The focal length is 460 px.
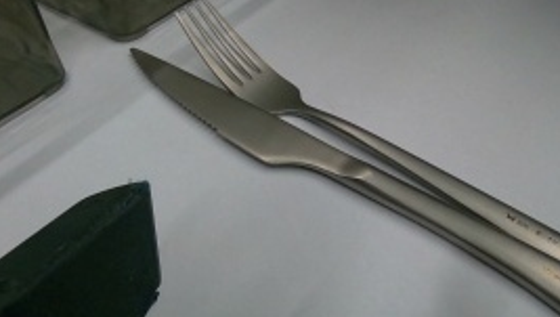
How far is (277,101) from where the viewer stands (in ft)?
0.647

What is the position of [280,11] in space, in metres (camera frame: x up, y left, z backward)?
(0.079, -0.001, -0.249)

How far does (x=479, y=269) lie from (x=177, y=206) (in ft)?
0.348

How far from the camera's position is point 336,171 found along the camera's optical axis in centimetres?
16.9

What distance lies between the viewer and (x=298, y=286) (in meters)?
0.144

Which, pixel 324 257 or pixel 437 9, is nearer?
pixel 324 257

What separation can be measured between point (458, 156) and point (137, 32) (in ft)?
0.526

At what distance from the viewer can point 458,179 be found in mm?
167

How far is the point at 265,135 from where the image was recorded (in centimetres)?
18.2

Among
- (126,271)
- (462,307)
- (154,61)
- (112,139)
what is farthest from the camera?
(154,61)

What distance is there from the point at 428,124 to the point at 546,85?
0.231 ft

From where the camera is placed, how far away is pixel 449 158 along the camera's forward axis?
7.00 inches

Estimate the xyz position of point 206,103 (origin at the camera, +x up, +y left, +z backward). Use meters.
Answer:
(0.023, 0.030, -0.195)

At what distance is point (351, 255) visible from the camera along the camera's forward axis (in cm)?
15.0

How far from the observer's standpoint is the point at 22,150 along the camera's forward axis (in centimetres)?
18.5

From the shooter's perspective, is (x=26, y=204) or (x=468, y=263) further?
(x=26, y=204)

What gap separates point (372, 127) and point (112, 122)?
0.348 ft
